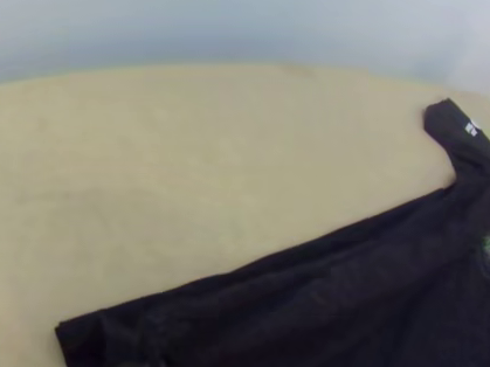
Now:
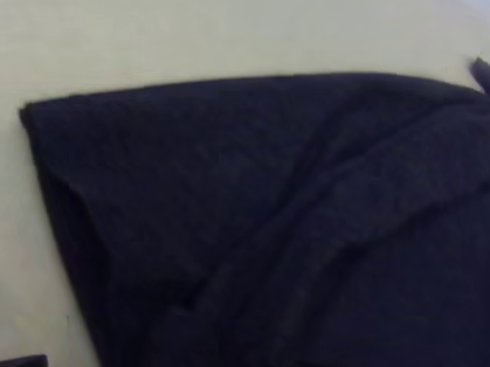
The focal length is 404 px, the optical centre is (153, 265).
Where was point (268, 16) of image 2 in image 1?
[292, 201]
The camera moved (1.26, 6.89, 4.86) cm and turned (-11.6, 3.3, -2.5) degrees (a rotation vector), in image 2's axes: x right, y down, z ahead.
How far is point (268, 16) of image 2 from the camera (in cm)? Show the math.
In image 1: (292, 201)
Lens distortion: too large to triangulate
Estimated depth: about 23.1 cm
